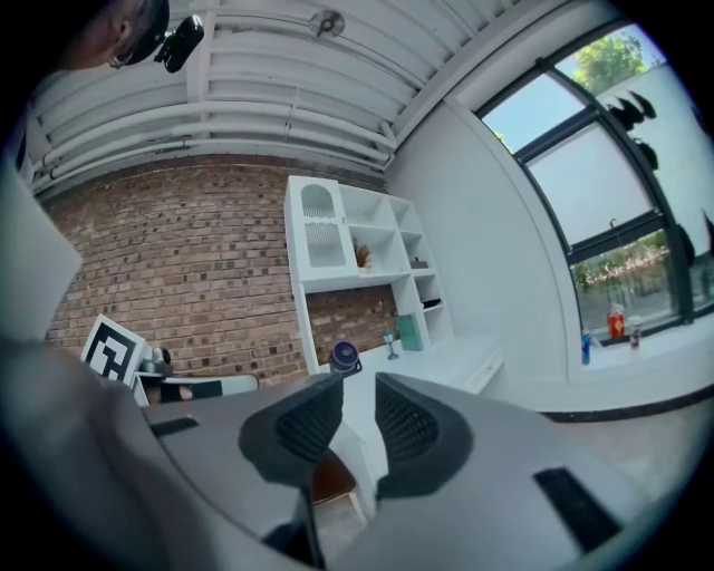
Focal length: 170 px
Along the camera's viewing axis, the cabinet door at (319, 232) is 82.9 centimetres out.
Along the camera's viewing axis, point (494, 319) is 94.7 centimetres out.
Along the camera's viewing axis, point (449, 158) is 108.2 centimetres out.
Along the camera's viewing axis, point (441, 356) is 81.8 centimetres out.
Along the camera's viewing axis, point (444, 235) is 124.0 centimetres out.
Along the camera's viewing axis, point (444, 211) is 120.9 centimetres out.
